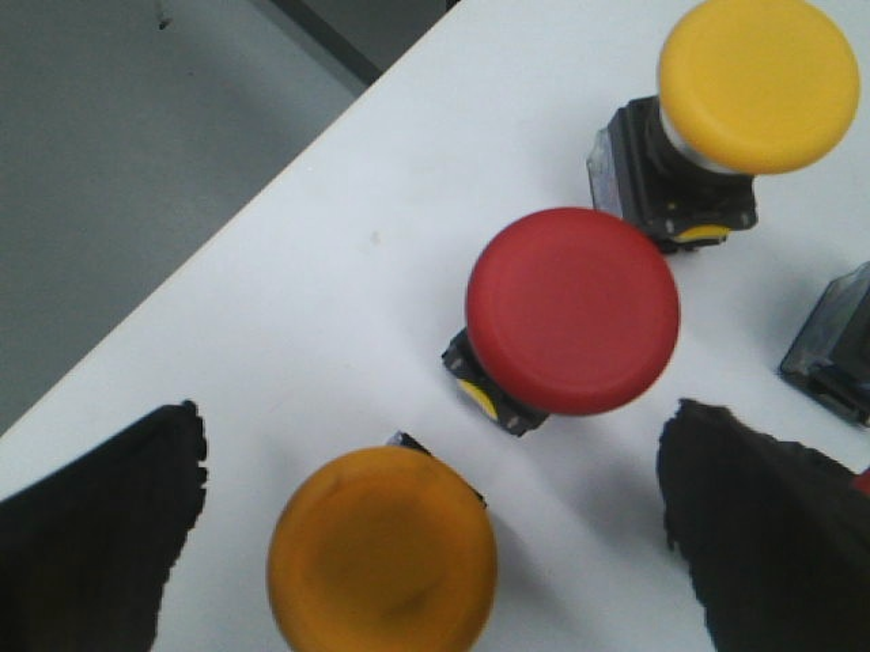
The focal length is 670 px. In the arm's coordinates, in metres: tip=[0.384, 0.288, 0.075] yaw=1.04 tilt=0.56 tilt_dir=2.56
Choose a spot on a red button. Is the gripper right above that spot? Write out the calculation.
Red button: pixel (572, 304)
Going straight down, the gripper lands at: (433, 488)
Error right in the image ~ 0.023 m
Error up in the image ~ 0.032 m
Image right, in the arm's axes = (cos(yaw), sin(yaw)) = (cos(1.04), sin(1.04)) = (0.506, 0.862)
Image up, in the arm's axes = (-sin(yaw), cos(yaw)) = (-0.862, 0.506)
Move = error right * image right + error up * image up = 0.023 * (0.506, 0.862) + 0.032 * (-0.862, 0.506) = (-0.016, 0.036) m
New position = tip + move = (0.384, 0.288) + (-0.016, 0.036) = (0.368, 0.324) m
Length of the move = sqrt((-0.016)**2 + 0.036**2) = 0.039 m
Lined up (within 0.02 m)? 0.039 >= 0.02, so no
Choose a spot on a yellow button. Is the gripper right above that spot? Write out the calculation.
Yellow button: pixel (382, 553)
Going straight down, the gripper lands at: (433, 488)
Error right in the image ~ -0.009 m
Error up in the image ~ -0.011 m
Image right, in the arm's axes = (cos(yaw), sin(yaw)) = (cos(1.04), sin(1.04)) = (0.506, 0.862)
Image up, in the arm's axes = (-sin(yaw), cos(yaw)) = (-0.862, 0.506)
Move = error right * image right + error up * image up = -0.009 * (0.506, 0.862) + (-0.011) * (-0.862, 0.506) = (0.005, -0.013) m
New position = tip + move = (0.384, 0.288) + (0.005, -0.013) = (0.389, 0.275) m
Length of the move = sqrt(0.005**2 + (-0.013)**2) = 0.014 m
Lined up (within 0.02 m)? 0.014 < 0.02, so yes
